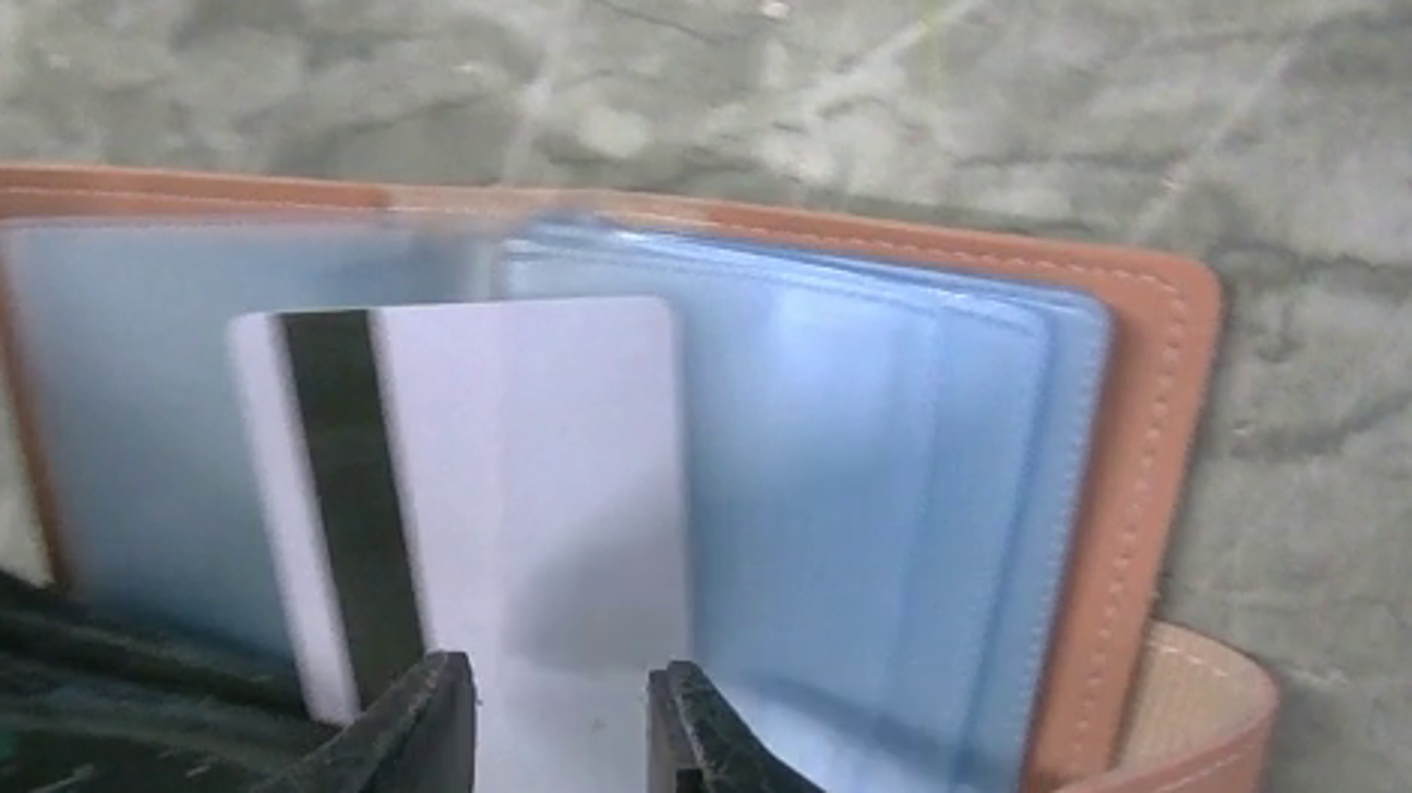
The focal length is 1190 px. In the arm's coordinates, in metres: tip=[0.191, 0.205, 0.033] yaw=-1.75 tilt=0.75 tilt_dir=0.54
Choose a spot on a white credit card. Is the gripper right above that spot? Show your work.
White credit card: pixel (521, 485)
Where the gripper would land: (632, 633)
Offset right in the picture ≈ -0.015 m
Offset up in the picture ≈ 0.020 m
Picture right, in the arm's axes = (cos(yaw), sin(yaw)) = (cos(-1.75), sin(-1.75)) = (-0.178, -0.984)
Picture up, in the arm's axes = (-sin(yaw), cos(yaw)) = (0.984, -0.178)
Move = offset right × picture right + offset up × picture up = -0.015 × (-0.178, -0.984) + 0.020 × (0.984, -0.178) = (0.022, 0.011) m
Goal = tip + move = (0.191, 0.205) + (0.022, 0.011) = (0.213, 0.216) m
Length of the move = √(0.022² + 0.011²) = 0.025 m
Lined up (within 0.02 m)? 0.025 ≥ 0.02, so no
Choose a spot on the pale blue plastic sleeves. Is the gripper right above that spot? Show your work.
Pale blue plastic sleeves: pixel (914, 485)
Where the gripper would land: (632, 633)
Offset right in the picture ≈ 0.034 m
Offset up in the picture ≈ 0.024 m
Picture right, in the arm's axes = (cos(yaw), sin(yaw)) = (cos(-1.75), sin(-1.75)) = (-0.178, -0.984)
Picture up, in the arm's axes = (-sin(yaw), cos(yaw)) = (0.984, -0.178)
Move = offset right × picture right + offset up × picture up = 0.034 × (-0.178, -0.984) + 0.024 × (0.984, -0.178) = (0.018, -0.038) m
Goal = tip + move = (0.191, 0.205) + (0.018, -0.038) = (0.209, 0.167) m
Length of the move = √(0.018² + (-0.038)²) = 0.042 m
Lined up (within 0.02 m)? 0.042 ≥ 0.02, so no
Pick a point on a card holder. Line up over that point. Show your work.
Card holder: pixel (1143, 425)
Where the gripper would land: (632, 633)
Offset right in the picture ≈ 0.058 m
Offset up in the picture ≈ 0.034 m
Picture right, in the arm's axes = (cos(yaw), sin(yaw)) = (cos(-1.75), sin(-1.75)) = (-0.178, -0.984)
Picture up, in the arm's axes = (-sin(yaw), cos(yaw)) = (0.984, -0.178)
Move = offset right × picture right + offset up × picture up = 0.058 × (-0.178, -0.984) + 0.034 × (0.984, -0.178) = (0.023, -0.063) m
Goal = tip + move = (0.191, 0.205) + (0.023, -0.063) = (0.214, 0.142) m
Length of the move = √(0.023² + (-0.063)²) = 0.067 m
Lined up before the move (within 0.02 m)? 0.067 ≥ 0.02, so no
